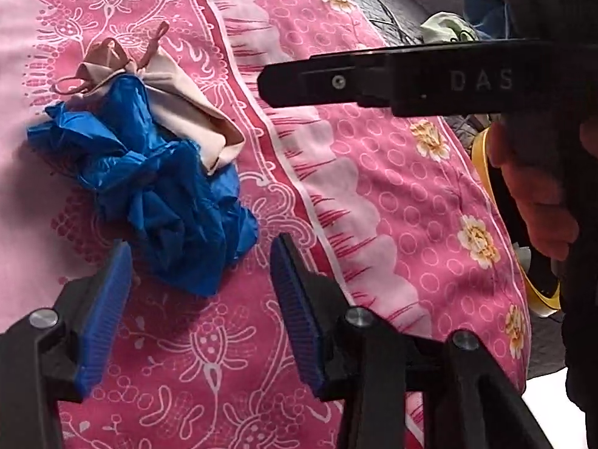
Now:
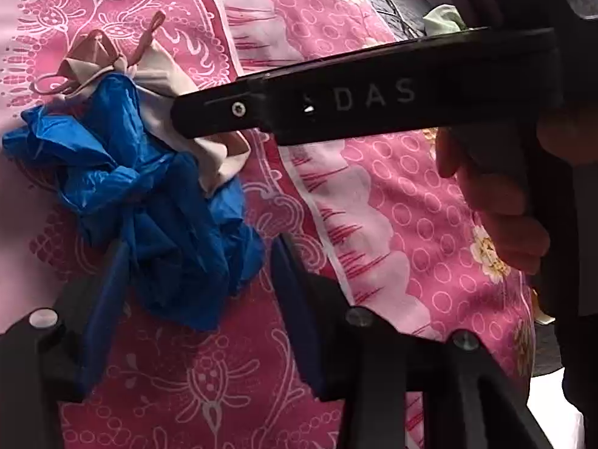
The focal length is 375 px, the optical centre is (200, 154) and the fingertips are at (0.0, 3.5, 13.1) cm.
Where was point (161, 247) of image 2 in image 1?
[166, 219]
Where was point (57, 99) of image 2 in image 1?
[75, 98]
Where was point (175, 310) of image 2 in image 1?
[178, 276]
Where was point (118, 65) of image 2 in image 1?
[129, 68]
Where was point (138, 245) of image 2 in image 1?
[146, 218]
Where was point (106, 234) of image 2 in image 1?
[118, 211]
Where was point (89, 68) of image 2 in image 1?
[103, 71]
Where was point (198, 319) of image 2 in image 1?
[200, 285]
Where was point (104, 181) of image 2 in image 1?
[117, 164]
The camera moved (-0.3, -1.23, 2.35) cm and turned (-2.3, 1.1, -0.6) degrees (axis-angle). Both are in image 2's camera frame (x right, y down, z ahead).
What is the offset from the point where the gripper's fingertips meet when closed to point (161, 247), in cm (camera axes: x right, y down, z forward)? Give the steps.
In image 1: (166, 219)
Lens distortion: small
Without the rotation = (166, 219) rotated by (2.3, -1.1, 0.6) degrees = (158, 203)
Shift in y = 203 - 247 = -44 px
Pixels from centre = 203 - 154 = 49 px
Depth = (focal length * move down - pixels from centre * move ahead) / shift = (375 * (-1.23) - 49 * 2.35) / (-44) = (-461.25 - 115.15) / (-44) = -576.4 / (-44) = 13.1 cm
Right of the camera = (x - centre x) * depth / focal length = (161 - 200) * 13.1 / 375 = -1.4 cm
Down from the camera = (y - centre y) * depth / focal length = (247 - 154) * 13.1 / 375 = 3.2 cm
From the fingertips = (right, down, depth) - fingertips = (-1.4, 3.2, 13.1) - (0.0, 3.5, 13.1) = (-1.4, -0.3, 0.0) cm
Between the fingers? yes
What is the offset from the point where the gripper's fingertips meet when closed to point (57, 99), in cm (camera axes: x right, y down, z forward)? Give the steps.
In image 1: (75, 98)
Lens distortion: small
Without the rotation = (75, 98) rotated by (2.3, -1.1, 0.6) degrees = (67, 81)
Shift in y = 81 - 99 = -18 px
Pixels from centre = 81 - 154 = -73 px
Depth = (focal length * move down - pixels from centre * move ahead) / shift = (375 * (-1.23) - (-73) * 2.35) / (-18) = (-461.25 - (-171.55)) / (-18) = -289.7 / (-18) = 16.1 cm
Right of the camera ~ -6.5 cm
Down from the camera ~ -2.5 cm
From the fingertips = (right, down, depth) - fingertips = (-6.5, -2.5, 16.1) - (0.0, 3.5, 13.1) = (-6.5, -6.0, 3.0) cm
Between the fingers? no
